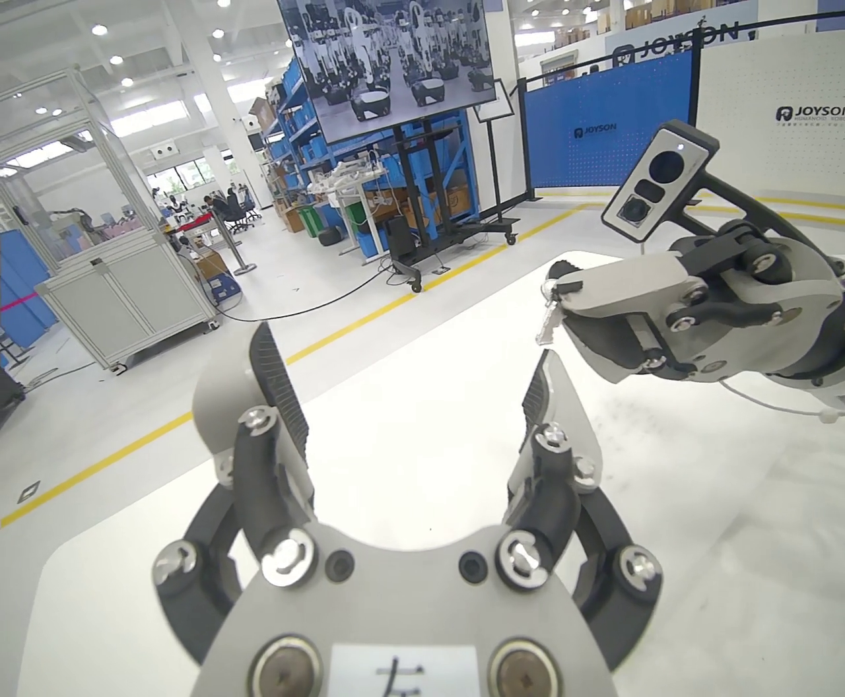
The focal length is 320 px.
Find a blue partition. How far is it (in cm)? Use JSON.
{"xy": [607, 132], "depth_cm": 247.4}
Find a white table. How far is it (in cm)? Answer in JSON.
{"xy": [430, 423], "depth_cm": 38.4}
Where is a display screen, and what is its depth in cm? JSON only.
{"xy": [390, 59], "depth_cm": 183.6}
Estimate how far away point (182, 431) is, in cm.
167.0
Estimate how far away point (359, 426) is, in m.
0.411
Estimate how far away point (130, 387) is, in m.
2.261
